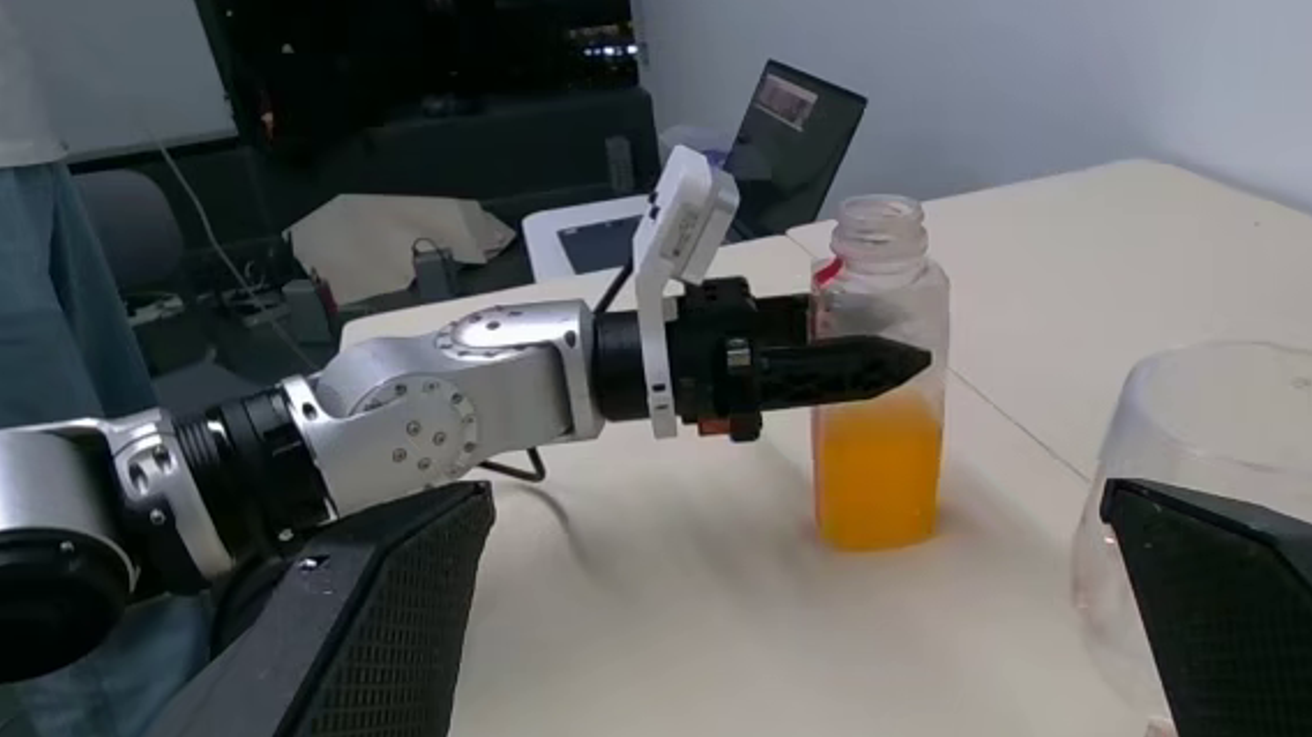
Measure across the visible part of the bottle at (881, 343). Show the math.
Actual size ≈ 15.7 cm
Opposite edges: (881, 197), (881, 548)
Size in the image = 548 - 197 = 351 px
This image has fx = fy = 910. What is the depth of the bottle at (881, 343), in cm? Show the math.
Distance = focal length · actual size / size in the image = 910 · 15.7 / 351 = 40.7 cm
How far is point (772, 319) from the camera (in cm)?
38.5
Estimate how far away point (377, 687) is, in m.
0.070
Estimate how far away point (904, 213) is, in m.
0.359
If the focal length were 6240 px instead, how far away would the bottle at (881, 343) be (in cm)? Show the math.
Distance = focal length · actual size / size in the image = 6240 · 15.7 / 351 = 279.1 cm
